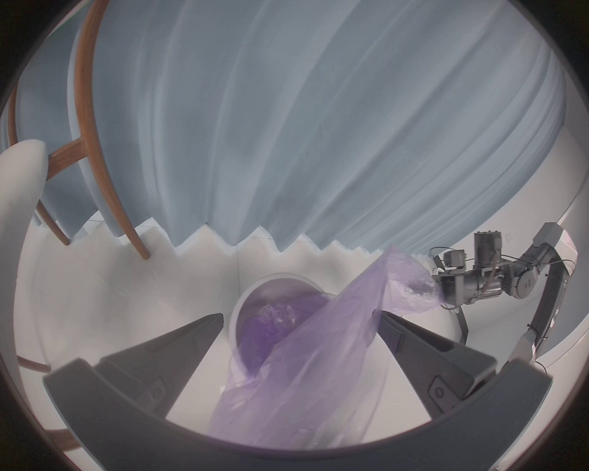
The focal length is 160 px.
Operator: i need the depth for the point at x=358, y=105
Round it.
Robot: Approximately 27 centimetres
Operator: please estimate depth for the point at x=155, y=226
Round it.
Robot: Approximately 44 centimetres
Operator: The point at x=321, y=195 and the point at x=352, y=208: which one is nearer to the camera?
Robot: The point at x=321, y=195
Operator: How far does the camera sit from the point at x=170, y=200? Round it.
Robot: Approximately 29 centimetres
